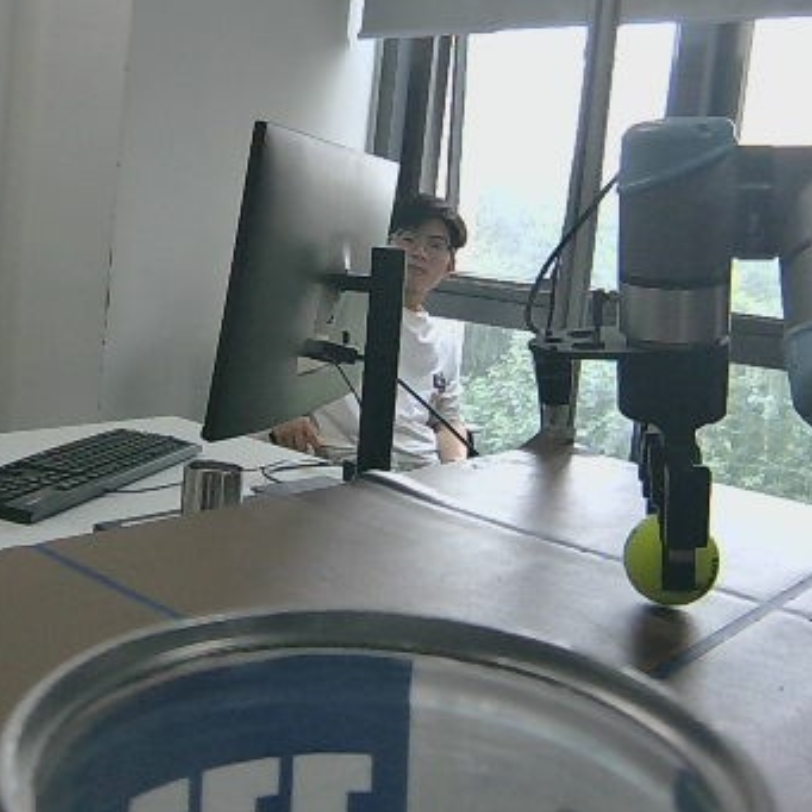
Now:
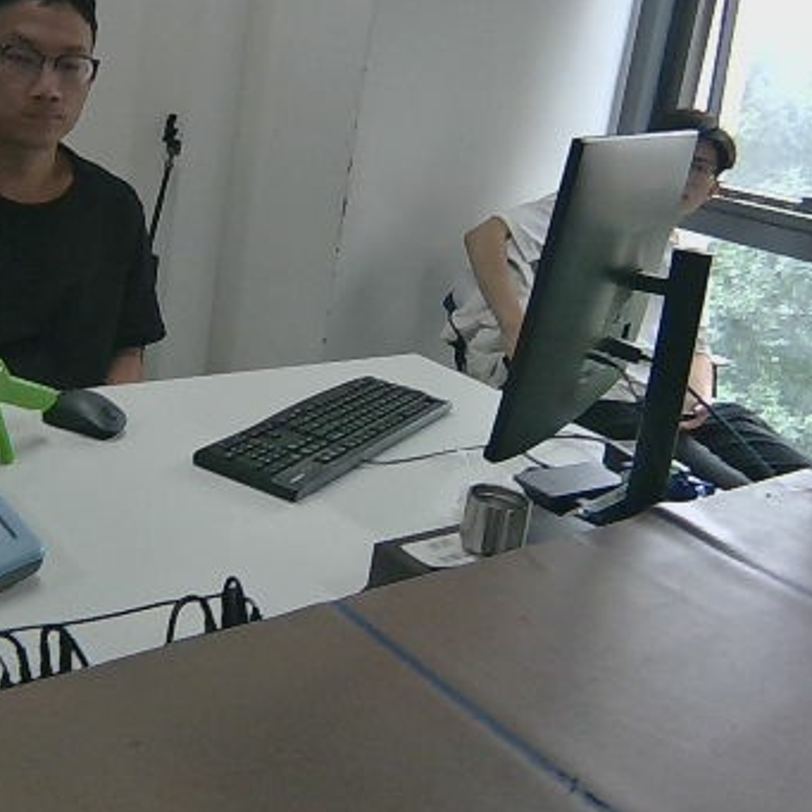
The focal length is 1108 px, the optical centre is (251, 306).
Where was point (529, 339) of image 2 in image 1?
[232, 325]
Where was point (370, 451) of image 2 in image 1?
[115, 482]
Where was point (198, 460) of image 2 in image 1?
out of view
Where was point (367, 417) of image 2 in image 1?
[114, 456]
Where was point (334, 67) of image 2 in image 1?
[90, 165]
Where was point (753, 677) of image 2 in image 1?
[434, 575]
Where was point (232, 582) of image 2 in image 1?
out of view
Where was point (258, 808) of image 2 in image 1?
out of view
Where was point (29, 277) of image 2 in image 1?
out of view
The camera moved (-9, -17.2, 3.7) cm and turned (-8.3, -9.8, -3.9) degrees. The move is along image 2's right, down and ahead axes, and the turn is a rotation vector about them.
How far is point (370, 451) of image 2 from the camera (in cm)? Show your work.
Match in image 1: (115, 482)
Lens distortion: small
With the camera's turn undone = (115, 482) rotated by (8.3, 9.8, 3.9) degrees = (300, 316)
Parallax in y = 316 − 451 = -135 px
Pixels from centre = 316 − 306 = 10 px
Depth = (focal length × move down − pixels from centre × move ahead) ÷ parallax = (1108 × (-17.2) − 10 × 3.7) ÷ (-135) = (-19057.6 − 37) ÷ (-135) = -19094.6 ÷ (-135) = 141.4 cm
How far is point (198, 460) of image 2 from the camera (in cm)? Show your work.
Match in image 1: out of view, so can't triangulate
Depth by eye ≈ 131.6 cm
